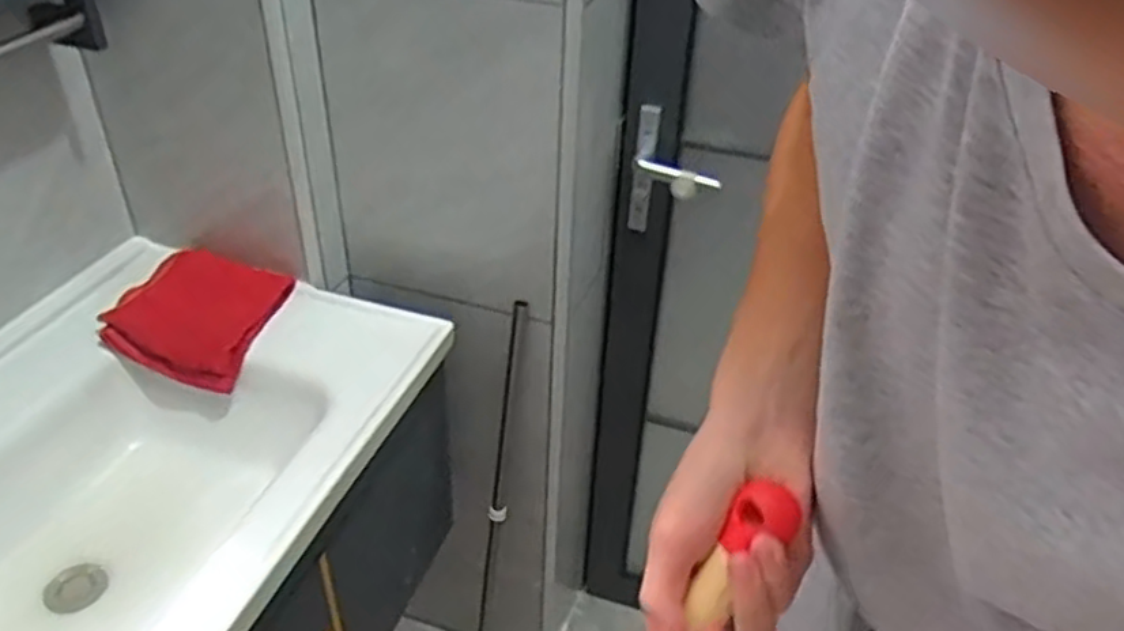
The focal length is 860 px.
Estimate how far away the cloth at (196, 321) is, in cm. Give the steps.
Edges: (100, 314), (238, 377)
True span ~ 18.2 cm
Span in pixels = sqrt((238 - 100)**2 + (377 - 314)**2) = 152 px
Depth = focal length * true span / span in pixels = 860 * 18.2 / 152 = 103.0 cm
